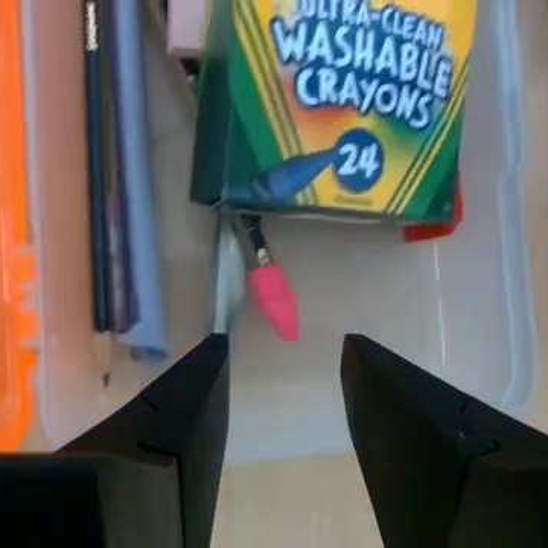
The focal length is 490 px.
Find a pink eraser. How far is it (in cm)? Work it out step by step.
Position in the image: (267, 276)
Edge pixels: (260, 266), (296, 339)
Size in the image = √((296 − 260)² + (339 − 266)²) = 81 px
Actual size ≈ 2.7 cm
Distance = focal length × actual size / size in the image = 490 × 2.7 / 81 = 16.3 cm
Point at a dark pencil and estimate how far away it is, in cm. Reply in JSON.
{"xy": [93, 54], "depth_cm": 14.7}
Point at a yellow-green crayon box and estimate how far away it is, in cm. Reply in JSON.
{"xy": [334, 78], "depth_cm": 13.0}
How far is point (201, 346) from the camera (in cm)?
10.0
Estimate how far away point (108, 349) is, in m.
0.157
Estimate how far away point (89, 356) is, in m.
0.156
